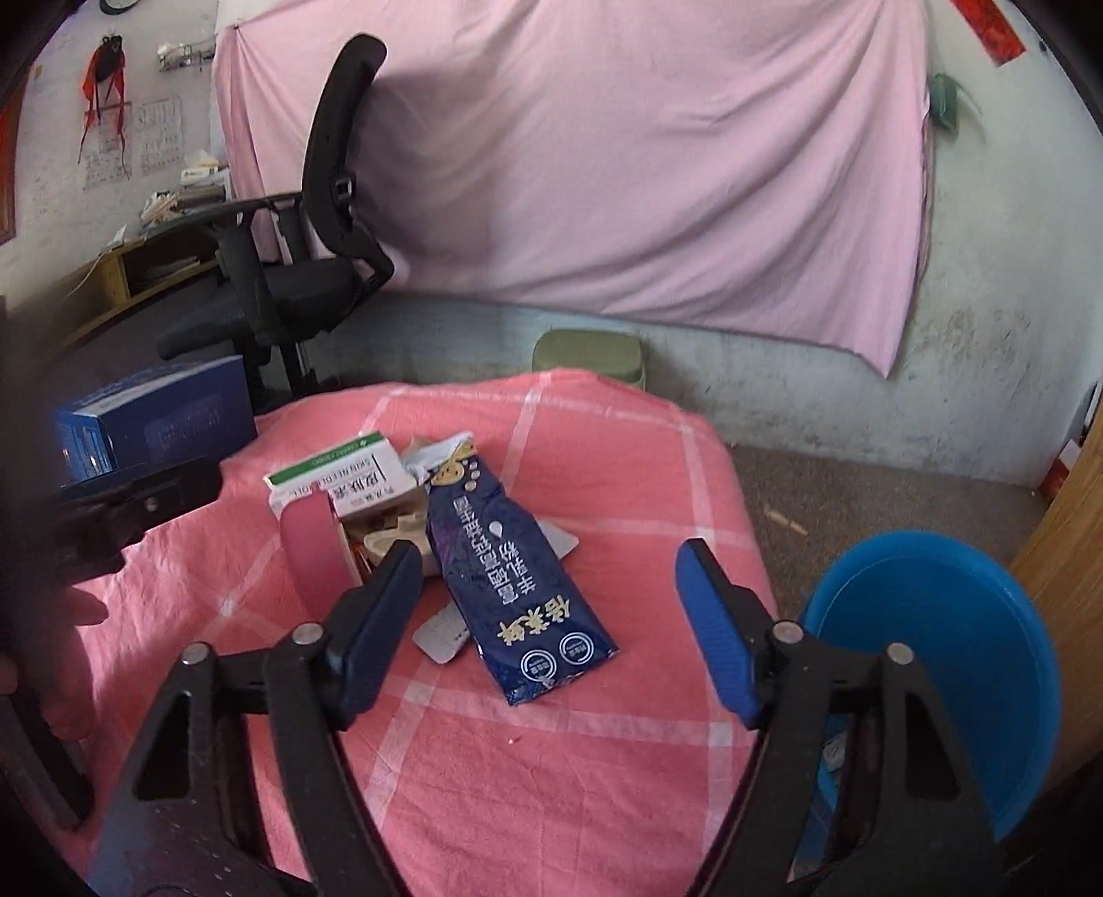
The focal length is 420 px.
I'm curious how wide the dark blue pouch at (518, 580) is.

Approximately 42 mm.

how far is the silver blister strip at (442, 632) from the black office chair at (304, 277) in real life

Approximately 869 mm.

nearer the camera? the silver blister strip at (442, 632) or the pink cup at (314, 546)

The pink cup.

What distance separates the dark blue pouch at (518, 580) from the camera?

Approximately 149 mm.

